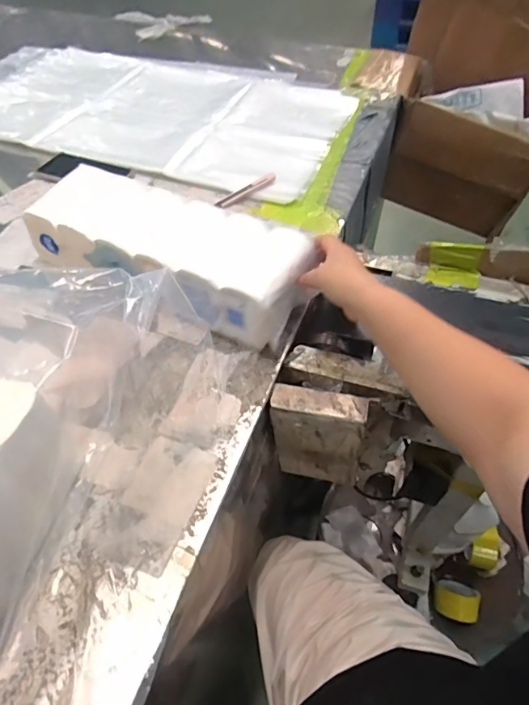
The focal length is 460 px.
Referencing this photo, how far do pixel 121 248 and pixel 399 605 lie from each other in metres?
0.567

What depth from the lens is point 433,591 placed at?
1003 millimetres

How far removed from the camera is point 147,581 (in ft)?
1.362

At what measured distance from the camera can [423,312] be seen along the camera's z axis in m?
0.455

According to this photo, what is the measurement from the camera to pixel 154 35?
50.02 inches

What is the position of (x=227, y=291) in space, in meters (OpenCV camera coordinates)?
(-0.042, -0.070, 0.531)

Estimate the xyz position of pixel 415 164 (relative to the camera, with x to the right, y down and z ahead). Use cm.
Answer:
(38.7, -48.2, 118.6)

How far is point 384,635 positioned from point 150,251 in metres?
0.525

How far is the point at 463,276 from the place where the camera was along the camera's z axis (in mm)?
651

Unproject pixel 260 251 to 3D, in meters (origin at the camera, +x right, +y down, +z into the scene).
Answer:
(-0.005, -0.124, 0.565)

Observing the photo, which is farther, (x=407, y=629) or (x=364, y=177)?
(x=364, y=177)

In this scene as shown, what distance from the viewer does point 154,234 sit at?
1.941 feet

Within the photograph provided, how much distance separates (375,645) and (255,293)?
414mm

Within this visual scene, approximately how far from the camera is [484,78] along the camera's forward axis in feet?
3.745

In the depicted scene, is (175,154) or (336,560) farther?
(175,154)

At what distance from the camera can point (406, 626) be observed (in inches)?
21.37

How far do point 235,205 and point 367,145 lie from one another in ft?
1.060

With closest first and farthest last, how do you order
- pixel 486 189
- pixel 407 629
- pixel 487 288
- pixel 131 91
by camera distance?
pixel 407 629
pixel 487 288
pixel 131 91
pixel 486 189

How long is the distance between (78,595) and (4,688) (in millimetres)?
78

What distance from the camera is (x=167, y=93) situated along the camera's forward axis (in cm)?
102.5

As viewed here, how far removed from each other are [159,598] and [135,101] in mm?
982

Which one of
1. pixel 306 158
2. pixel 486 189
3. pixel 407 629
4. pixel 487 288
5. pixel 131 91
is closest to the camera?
pixel 407 629

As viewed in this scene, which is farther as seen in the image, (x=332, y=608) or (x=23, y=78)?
(x=23, y=78)
